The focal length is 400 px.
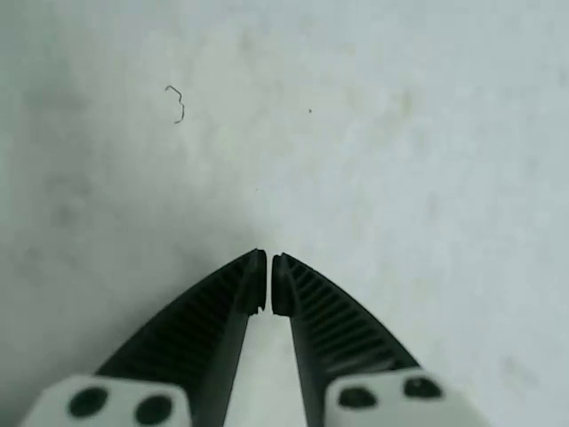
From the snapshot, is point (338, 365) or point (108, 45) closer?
point (338, 365)

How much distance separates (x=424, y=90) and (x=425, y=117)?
0.035ft

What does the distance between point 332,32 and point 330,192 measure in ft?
0.197

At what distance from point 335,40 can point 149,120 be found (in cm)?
7.4

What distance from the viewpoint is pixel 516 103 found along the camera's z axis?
157 mm

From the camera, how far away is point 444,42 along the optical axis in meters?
0.155

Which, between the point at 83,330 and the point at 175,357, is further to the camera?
the point at 83,330

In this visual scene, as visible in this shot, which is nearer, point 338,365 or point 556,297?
point 338,365

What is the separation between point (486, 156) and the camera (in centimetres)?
15.4

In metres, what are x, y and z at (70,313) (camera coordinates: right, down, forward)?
(-0.069, 0.035, 0.133)

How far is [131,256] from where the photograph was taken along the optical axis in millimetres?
137

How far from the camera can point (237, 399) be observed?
136 millimetres

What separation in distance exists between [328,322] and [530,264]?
98 mm

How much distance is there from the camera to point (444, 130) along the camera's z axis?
0.153m

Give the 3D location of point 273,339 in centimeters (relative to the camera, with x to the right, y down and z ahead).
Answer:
(-0.2, 4.5, 13.8)

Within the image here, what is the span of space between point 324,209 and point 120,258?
0.238 ft

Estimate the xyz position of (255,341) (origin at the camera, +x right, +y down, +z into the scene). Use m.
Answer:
(-0.008, 0.046, 0.138)

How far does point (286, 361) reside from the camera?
0.454 feet

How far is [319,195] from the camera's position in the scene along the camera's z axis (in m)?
0.146

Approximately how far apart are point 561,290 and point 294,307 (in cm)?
11.2

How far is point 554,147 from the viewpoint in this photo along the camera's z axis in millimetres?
157
